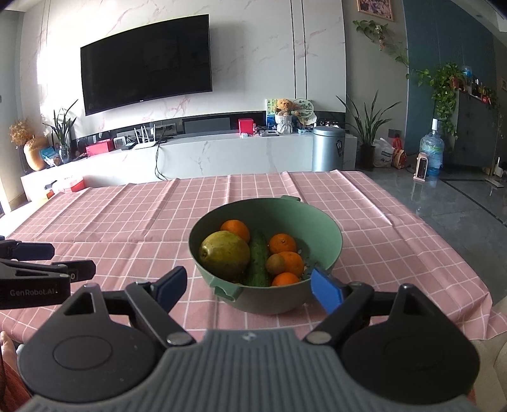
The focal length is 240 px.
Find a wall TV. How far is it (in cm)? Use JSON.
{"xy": [146, 63], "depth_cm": 148.8}
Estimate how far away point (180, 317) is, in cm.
27.1
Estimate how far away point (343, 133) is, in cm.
153.3
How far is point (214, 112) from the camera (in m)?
1.856
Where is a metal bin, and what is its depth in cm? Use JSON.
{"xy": [329, 148], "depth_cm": 157.0}
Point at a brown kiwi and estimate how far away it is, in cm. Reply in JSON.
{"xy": [275, 264], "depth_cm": 28.6}
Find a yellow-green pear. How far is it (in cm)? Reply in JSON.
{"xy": [225, 254], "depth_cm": 27.0}
